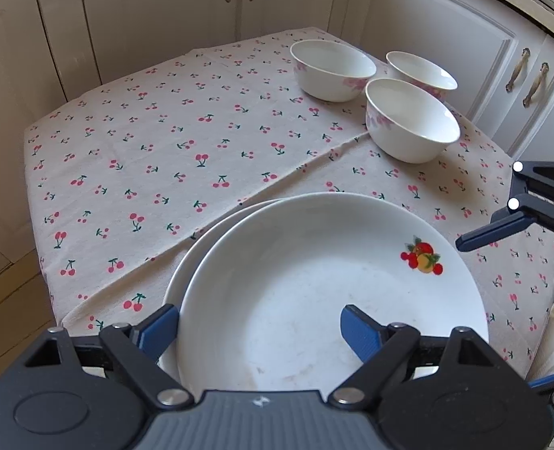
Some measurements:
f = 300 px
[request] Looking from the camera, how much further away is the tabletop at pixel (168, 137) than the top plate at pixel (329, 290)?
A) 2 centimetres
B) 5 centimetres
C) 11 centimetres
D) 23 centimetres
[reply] C
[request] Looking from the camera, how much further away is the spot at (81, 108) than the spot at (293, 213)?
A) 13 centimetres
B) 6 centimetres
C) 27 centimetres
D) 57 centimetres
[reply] A
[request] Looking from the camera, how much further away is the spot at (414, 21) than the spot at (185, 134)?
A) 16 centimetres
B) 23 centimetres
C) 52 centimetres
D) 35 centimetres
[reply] D
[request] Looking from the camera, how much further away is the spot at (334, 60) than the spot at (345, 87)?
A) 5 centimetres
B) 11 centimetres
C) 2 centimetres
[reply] A
